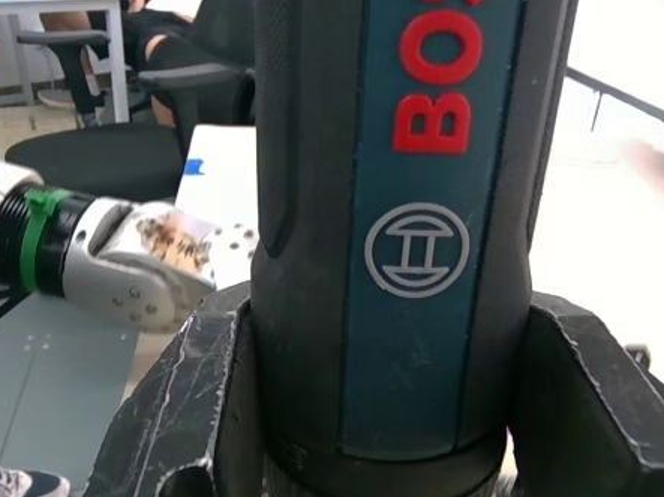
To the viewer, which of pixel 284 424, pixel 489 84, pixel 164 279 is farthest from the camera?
pixel 164 279

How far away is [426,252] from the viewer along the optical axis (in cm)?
6.5

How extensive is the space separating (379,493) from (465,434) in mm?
14

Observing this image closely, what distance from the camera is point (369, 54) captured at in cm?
5.9

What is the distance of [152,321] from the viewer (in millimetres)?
295

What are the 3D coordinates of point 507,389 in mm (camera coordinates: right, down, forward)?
(24, 19, 80)

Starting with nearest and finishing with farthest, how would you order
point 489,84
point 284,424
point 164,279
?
point 489,84 < point 284,424 < point 164,279

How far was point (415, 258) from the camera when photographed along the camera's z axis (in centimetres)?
6.6

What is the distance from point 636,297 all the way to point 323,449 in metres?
0.40

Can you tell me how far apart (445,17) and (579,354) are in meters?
0.04

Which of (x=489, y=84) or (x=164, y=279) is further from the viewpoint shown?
(x=164, y=279)

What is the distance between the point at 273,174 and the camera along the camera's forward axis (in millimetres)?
66

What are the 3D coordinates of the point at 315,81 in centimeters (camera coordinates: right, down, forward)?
(-0.2, -1.7, 6.1)

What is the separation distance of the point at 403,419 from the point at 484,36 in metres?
0.05

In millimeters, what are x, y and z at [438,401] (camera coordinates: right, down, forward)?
(13, 19, 74)

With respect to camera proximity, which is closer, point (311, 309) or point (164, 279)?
point (311, 309)

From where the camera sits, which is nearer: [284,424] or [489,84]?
[489,84]

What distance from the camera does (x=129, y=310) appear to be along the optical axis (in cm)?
29.2

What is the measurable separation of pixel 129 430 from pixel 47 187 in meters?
0.27

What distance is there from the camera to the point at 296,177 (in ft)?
0.21

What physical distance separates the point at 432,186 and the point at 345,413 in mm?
32

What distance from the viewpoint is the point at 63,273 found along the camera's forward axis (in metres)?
0.29

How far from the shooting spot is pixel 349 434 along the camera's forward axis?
0.08m
